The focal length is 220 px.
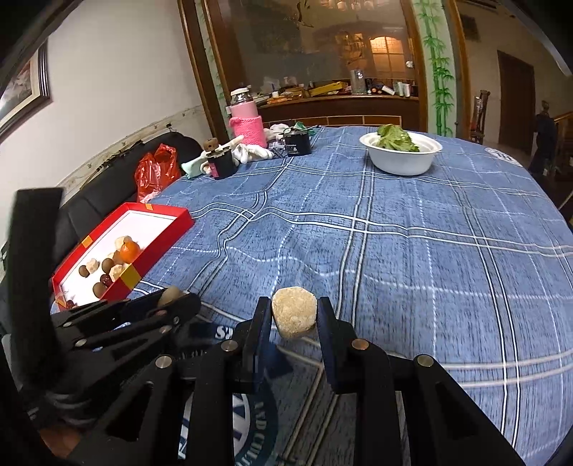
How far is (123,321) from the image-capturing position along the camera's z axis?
4.95 inches

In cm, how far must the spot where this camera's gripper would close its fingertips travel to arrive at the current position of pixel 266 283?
7.6

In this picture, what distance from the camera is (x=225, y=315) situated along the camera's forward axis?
0.182 metres

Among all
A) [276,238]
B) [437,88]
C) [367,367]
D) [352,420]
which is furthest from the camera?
[437,88]

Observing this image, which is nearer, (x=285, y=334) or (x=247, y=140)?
(x=285, y=334)

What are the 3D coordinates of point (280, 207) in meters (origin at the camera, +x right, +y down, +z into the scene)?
(-0.016, -0.052, 0.289)

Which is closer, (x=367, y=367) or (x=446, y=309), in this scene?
(x=367, y=367)

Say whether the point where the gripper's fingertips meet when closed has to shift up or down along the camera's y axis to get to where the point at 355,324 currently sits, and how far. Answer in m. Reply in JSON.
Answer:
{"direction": "down", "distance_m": 0.022}

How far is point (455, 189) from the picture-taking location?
0.272 m

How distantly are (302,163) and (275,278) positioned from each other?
27.4 centimetres

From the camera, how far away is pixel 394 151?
0.282 meters

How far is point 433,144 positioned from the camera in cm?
30.6

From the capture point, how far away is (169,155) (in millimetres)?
787

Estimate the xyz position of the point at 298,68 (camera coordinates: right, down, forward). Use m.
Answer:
(0.037, -1.140, 1.072)

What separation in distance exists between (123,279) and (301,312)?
0.244m

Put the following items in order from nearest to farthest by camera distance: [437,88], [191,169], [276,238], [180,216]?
1. [276,238]
2. [180,216]
3. [191,169]
4. [437,88]

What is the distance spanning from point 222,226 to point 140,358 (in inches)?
9.10

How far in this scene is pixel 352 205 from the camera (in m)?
0.273

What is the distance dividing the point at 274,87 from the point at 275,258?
1442 millimetres

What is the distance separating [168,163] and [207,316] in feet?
2.862

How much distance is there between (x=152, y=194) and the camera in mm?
839

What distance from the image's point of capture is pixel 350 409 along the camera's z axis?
0.109 metres

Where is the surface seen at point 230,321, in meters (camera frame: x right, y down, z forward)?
(-0.053, 0.064, 0.176)

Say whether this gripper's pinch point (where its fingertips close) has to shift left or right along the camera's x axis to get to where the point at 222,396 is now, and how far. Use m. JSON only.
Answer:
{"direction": "left", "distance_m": 0.022}

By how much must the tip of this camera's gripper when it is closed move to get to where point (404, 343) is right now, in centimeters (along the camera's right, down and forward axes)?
(7.9, 3.3, 0.4)

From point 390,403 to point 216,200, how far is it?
1.200 feet

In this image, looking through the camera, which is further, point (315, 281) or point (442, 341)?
point (315, 281)
